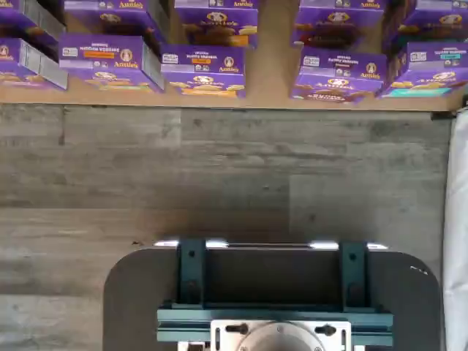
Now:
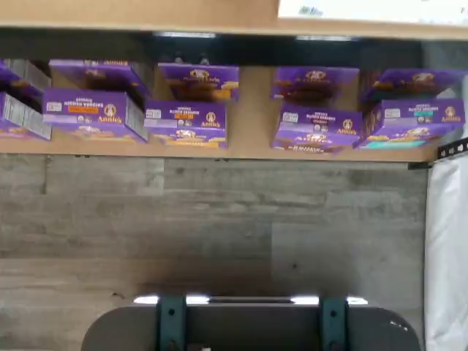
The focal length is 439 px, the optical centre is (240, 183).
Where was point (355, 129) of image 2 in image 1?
[378, 74]
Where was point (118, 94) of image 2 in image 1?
[134, 38]
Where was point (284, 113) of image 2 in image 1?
[305, 57]
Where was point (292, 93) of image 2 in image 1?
[313, 39]
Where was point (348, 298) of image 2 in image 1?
[367, 244]
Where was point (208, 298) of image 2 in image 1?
[227, 243]
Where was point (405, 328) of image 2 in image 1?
[425, 272]
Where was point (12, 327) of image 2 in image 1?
[35, 275]
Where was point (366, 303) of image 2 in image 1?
[386, 248]
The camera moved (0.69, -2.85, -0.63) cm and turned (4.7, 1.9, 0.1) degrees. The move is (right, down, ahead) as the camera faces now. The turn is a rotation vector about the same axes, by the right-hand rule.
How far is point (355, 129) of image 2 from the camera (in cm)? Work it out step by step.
Match in image 1: (378, 74)
Lens distortion: small
Without the rotation = (378, 74) rotated by (-4.7, -1.9, -0.1) degrees = (360, 112)
Disparity in y = 112 - 129 = -17 px
Pixels from centre = 112 - 183 = -71 px
Depth = (focal length * move down - pixels from centre * move ahead) / disparity = (439 * (-2.85) - (-71) * (-0.63)) / (-17) = (-1251.15 - 44.73) / (-17) = -1295.88 / (-17) = 76.2 cm
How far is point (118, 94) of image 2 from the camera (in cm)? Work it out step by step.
Match in image 1: (134, 38)
Lens distortion: small
Without the rotation = (134, 38) rotated by (-4.7, -1.9, -0.1) degrees = (121, 76)
Disparity in y = 76 - 94 = -18 px
Pixels from centre = 76 - 183 = -107 px
Depth = (focal length * move down - pixels from centre * move ahead) / disparity = (439 * (-2.85) - (-107) * (-0.63)) / (-18) = (-1251.15 - 67.41) / (-18) = -1318.56 / (-18) = 73.3 cm
